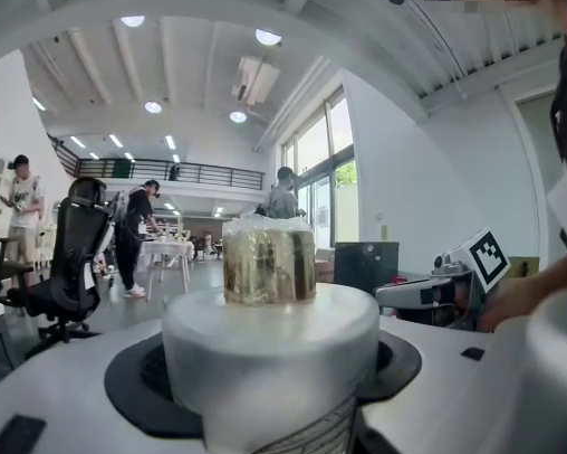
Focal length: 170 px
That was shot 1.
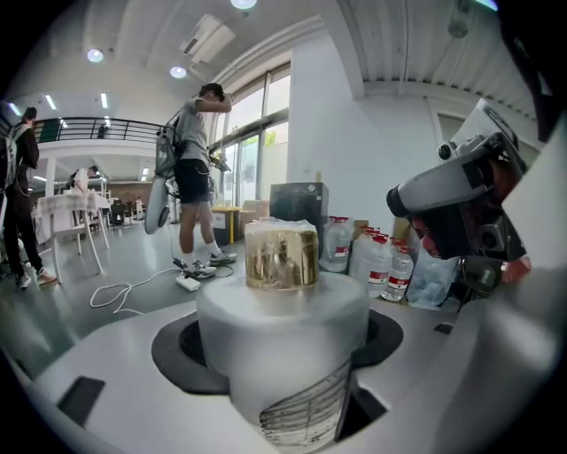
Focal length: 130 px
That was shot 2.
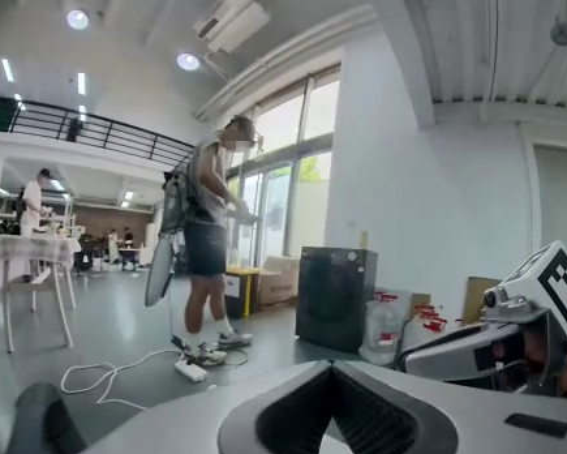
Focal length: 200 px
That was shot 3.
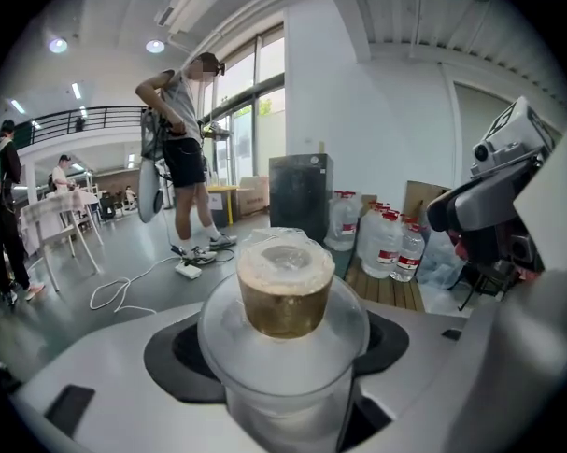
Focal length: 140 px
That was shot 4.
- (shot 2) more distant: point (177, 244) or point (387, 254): Point (177, 244).
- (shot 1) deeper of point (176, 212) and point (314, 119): Point (176, 212).
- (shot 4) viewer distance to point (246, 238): 1.5 m.
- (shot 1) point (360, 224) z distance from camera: 2.7 m.
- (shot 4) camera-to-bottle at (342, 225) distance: 1.2 m.
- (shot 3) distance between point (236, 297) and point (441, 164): 2.6 m.
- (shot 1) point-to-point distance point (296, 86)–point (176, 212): 6.3 m.
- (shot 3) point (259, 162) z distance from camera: 4.2 m.
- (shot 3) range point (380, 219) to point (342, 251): 0.9 m.
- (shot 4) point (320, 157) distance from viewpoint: 1.1 m.
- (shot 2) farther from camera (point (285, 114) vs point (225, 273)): Point (285, 114).
